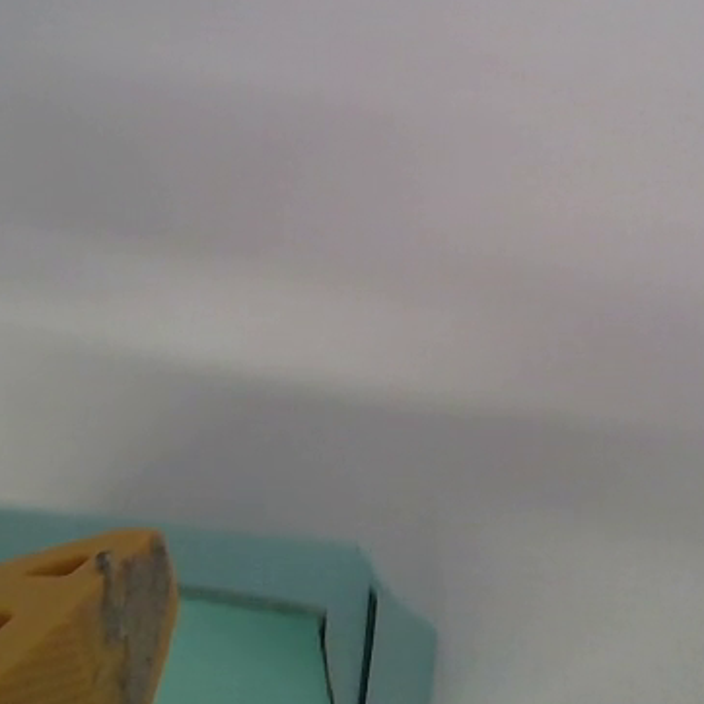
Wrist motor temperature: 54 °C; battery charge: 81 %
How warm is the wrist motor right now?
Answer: The wrist motor is at 54 °C.
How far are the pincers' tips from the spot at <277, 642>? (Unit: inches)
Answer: 8
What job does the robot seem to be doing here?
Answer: Unclear from this view
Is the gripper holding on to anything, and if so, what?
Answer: Nothing that can be seen
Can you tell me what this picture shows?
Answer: A blurry, mostly pale grey-white surface with soft bands of shadow, with part of a teal framed object and a worn orange gripper finger at the bottom.
